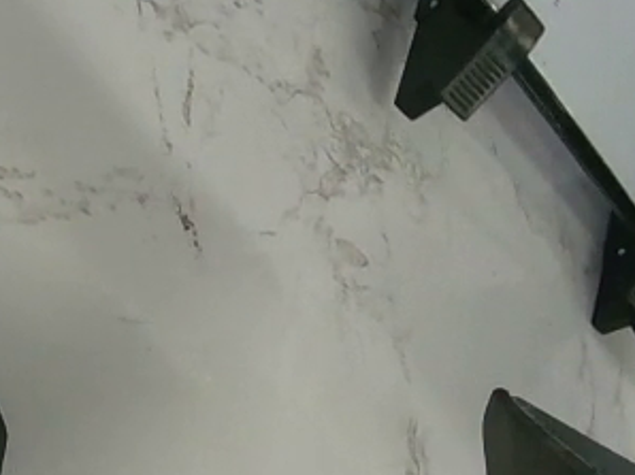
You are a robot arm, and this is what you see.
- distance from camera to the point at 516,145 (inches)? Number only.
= 11.7
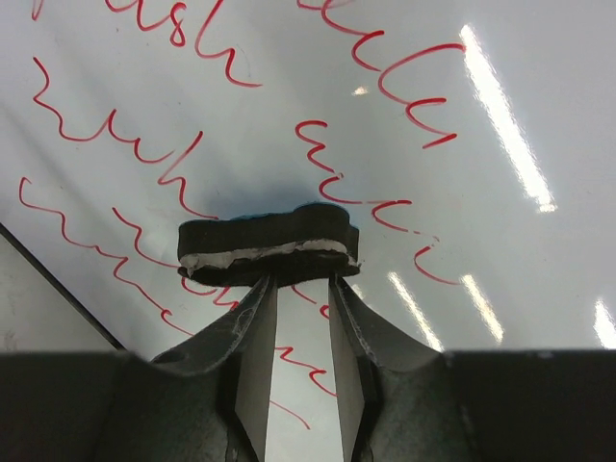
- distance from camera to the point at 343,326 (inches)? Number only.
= 4.0
